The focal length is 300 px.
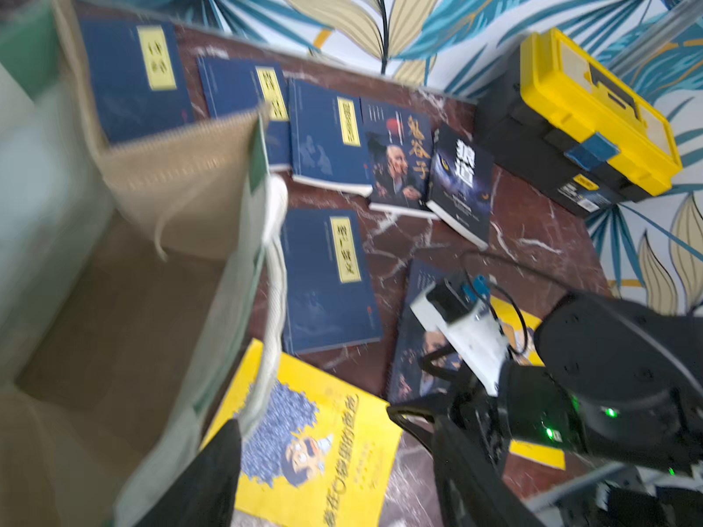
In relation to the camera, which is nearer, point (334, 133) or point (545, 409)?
point (545, 409)

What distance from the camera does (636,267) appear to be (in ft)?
2.31

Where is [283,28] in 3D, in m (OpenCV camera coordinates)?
(-0.122, -0.388, 0.513)

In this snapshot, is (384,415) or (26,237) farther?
(384,415)

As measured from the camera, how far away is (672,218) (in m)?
0.65

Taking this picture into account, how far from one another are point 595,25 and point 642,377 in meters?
0.79

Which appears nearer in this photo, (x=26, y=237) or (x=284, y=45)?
(x=26, y=237)

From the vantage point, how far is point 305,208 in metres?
0.43

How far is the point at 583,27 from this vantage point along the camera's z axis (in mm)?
629

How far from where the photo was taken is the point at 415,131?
1.850 ft

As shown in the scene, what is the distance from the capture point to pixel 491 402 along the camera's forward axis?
0.806 feet

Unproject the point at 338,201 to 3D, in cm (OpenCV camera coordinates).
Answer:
(-2.2, -9.1, 46.1)

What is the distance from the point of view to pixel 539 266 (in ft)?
2.02

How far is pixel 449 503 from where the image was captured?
84 millimetres

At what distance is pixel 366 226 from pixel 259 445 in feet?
1.01

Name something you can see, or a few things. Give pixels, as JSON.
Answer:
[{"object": "white rope handle", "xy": [276, 273]}]

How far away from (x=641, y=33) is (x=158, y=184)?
98.2 centimetres

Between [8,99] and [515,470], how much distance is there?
24.97 inches
